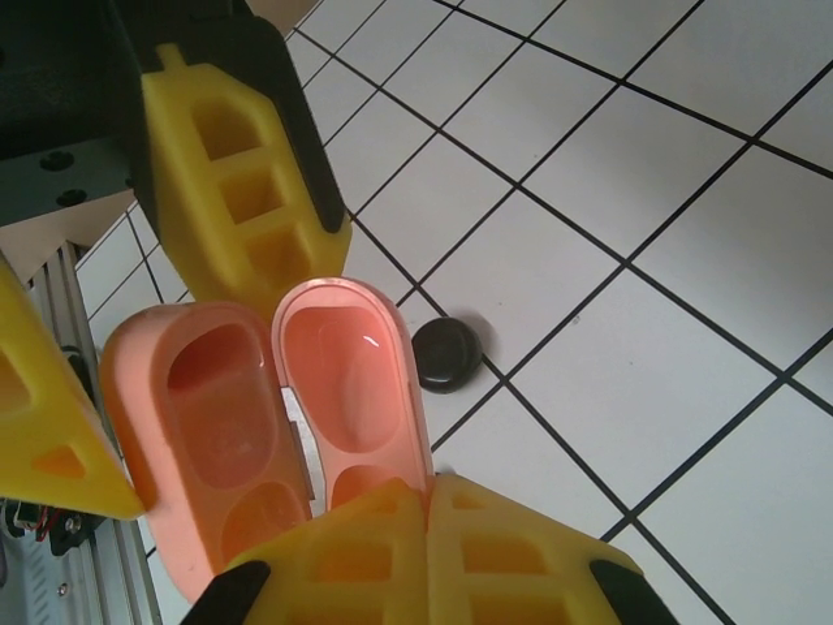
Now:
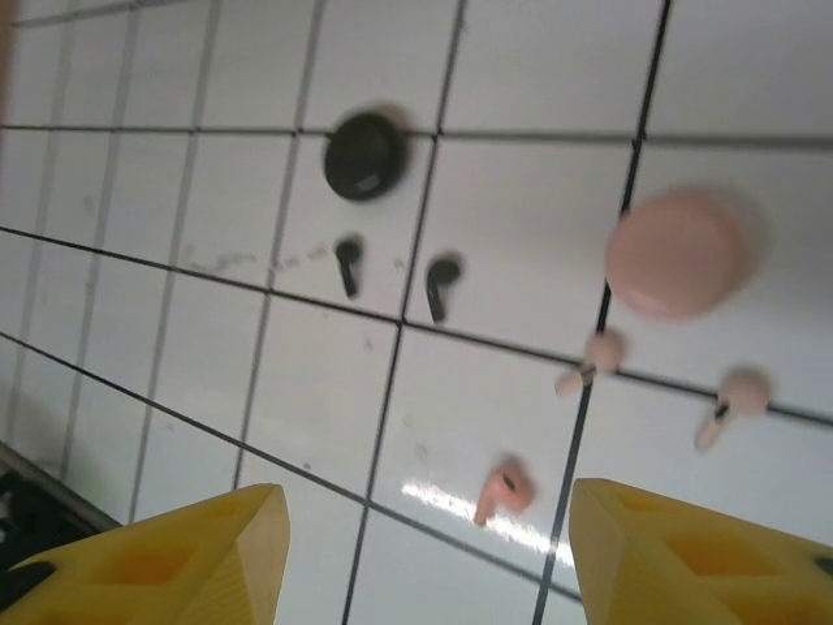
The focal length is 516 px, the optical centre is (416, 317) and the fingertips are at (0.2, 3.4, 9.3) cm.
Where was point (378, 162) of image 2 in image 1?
[458, 364]
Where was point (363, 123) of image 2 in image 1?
[454, 325]
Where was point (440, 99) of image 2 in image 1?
[523, 357]
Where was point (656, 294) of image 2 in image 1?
out of view
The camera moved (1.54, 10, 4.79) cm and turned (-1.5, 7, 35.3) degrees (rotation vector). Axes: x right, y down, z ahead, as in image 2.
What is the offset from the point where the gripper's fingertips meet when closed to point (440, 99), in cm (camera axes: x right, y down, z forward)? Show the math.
Same point in image 1: (523, 357)
Lens distortion: small
Without the rotation = (523, 357) rotated by (1.5, -7, -35.3) degrees = (462, 294)
Shift in y = 294 - 99 = 195 px
Pixels from centre = 294 - 317 = -23 px
Depth = (focal length * move down - pixels from centre * move ahead) / shift = (516 * 10 - (-23) * 4.79) / 195 = (5160 - (-110.17)) / 195 = 5270.17 / 195 = 27.0 cm
Right of the camera = (x - centre x) * depth / focal length = (440 - 416) * 27.0 / 516 = 1.3 cm
Down from the camera = (y - centre y) * depth / focal length = (99 - 317) * 27.0 / 516 = -11.4 cm
Offset = (right, down, depth) - fingertips = (1.3, -11.4, 27.0) - (0.2, 3.4, 9.3) = (1.1, -14.8, 17.7) cm
Between the fingers? no
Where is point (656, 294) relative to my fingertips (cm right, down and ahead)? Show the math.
Same point in image 1: out of view, so can't triangulate
Depth ≈ 19.6 cm
Right of the camera = (x - centre x) * depth / focal length = (656 - 416) * 19.6 / 516 = 9.1 cm
Down from the camera = (y - centre y) * depth / focal length = (294 - 317) * 19.6 / 516 = -0.9 cm
Offset = (right, down, depth) - fingertips = (9.1, -0.9, 19.6) - (0.2, 3.4, 9.3) = (8.9, -4.3, 10.3) cm
Between the fingers? no
